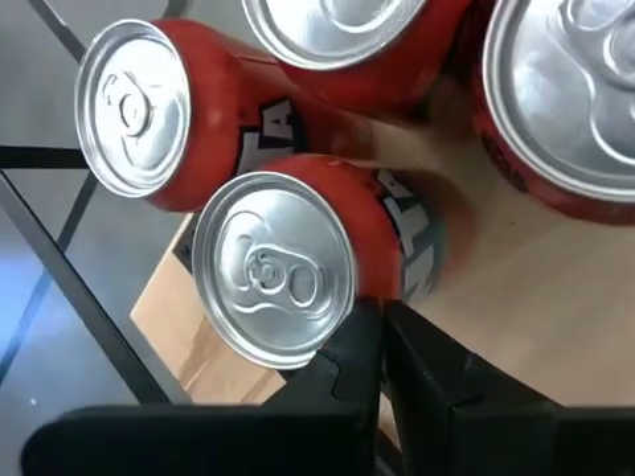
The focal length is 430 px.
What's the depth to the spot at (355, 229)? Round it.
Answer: about 11 cm
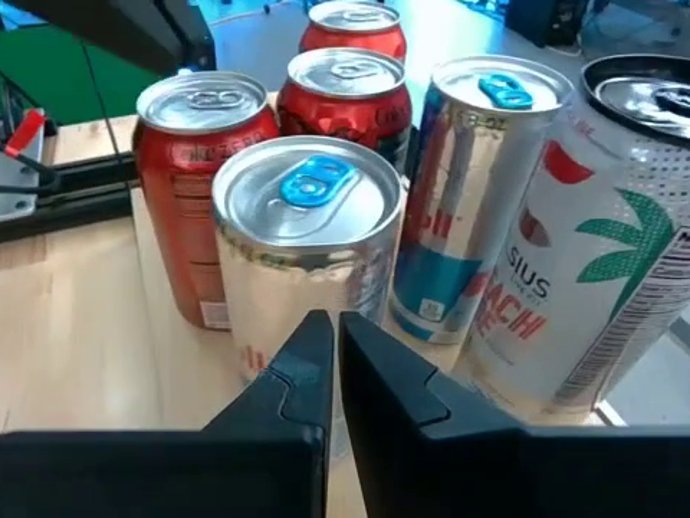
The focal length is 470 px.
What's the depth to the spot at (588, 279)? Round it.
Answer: about 14 cm
